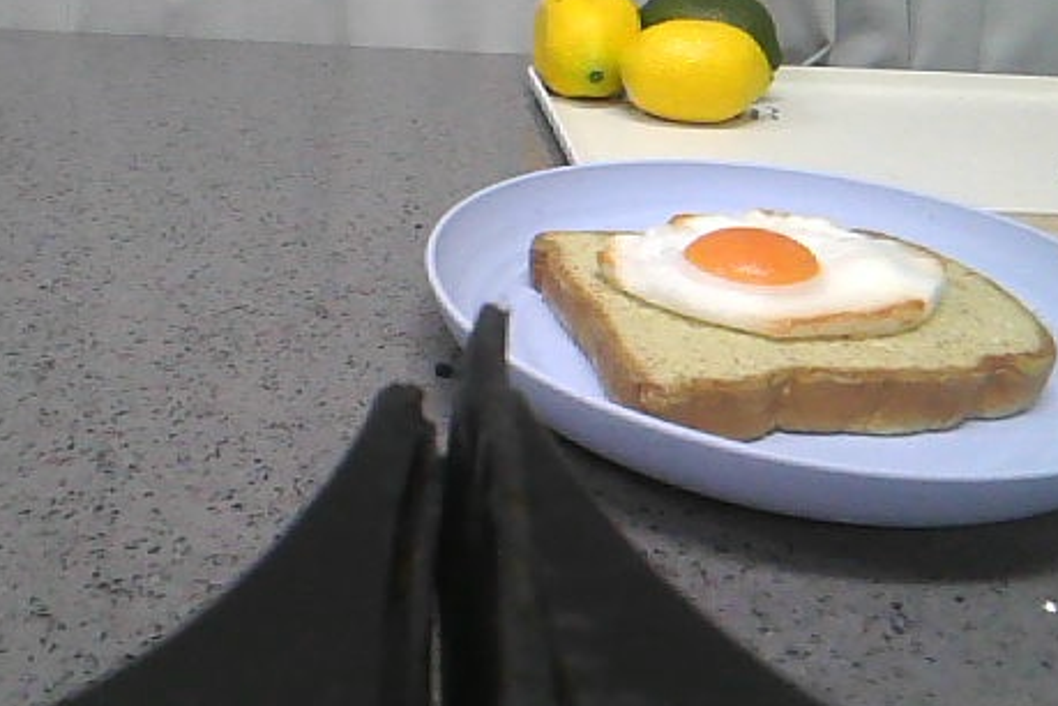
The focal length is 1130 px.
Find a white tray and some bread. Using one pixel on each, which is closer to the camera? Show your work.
White tray: at (992, 141), depth ~ 62.7 cm
Bread: at (980, 356), depth ~ 32.1 cm
Comparison: 32.1 < 62.7
Answer: bread
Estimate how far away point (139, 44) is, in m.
0.750
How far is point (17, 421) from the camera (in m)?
0.307
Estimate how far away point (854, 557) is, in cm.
27.0
